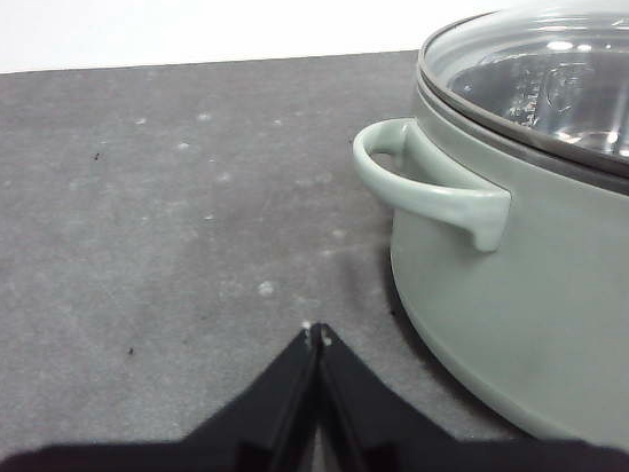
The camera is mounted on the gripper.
Which is the more distant of pixel (71, 154) and pixel (61, 278)?
=> Pixel (71, 154).
Which is the more faraway one, pixel (355, 449) or pixel (465, 346)?
=> Pixel (465, 346).
Depth reading at pixel (109, 182), in cm?
=> 43.9 cm.
how far is it pixel (488, 327) to pixel (61, 278)
Answer in cm.
=> 26.3 cm.
Report the depth value at pixel (555, 237). Answer in cm.
=> 17.0 cm.
Estimate the camera's range to pixel (488, 327). Answer in cm.
=> 20.9 cm.
What's the distance between pixel (555, 237) and pixel (109, 182), in cm?
=> 37.0 cm.
I need the actual distance from pixel (355, 449) to pixel (465, 346), not the on-screen one. Answer in cm.
=> 16.0 cm.
